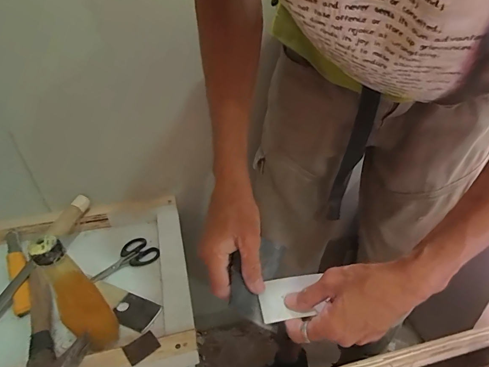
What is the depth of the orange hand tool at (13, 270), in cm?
52.3
